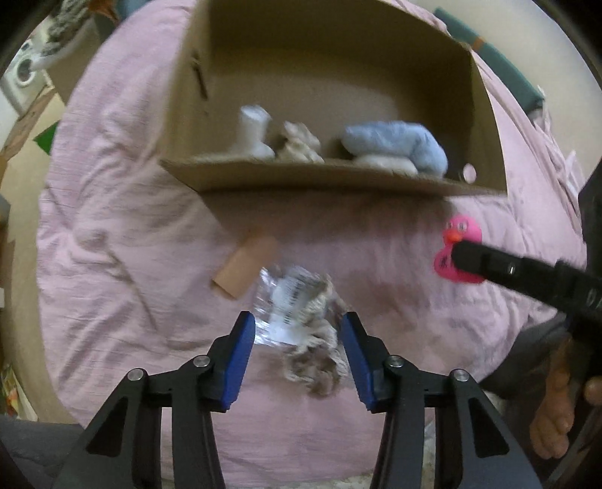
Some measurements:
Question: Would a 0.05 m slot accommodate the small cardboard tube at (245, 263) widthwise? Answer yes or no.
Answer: Yes.

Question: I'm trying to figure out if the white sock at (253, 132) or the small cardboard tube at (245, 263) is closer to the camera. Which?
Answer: The white sock.

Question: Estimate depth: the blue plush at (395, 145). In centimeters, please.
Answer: Approximately 16.7 cm.

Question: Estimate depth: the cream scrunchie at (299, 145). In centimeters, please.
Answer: Approximately 17.4 cm.

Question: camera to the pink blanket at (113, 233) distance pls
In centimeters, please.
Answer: Approximately 14.2 cm.

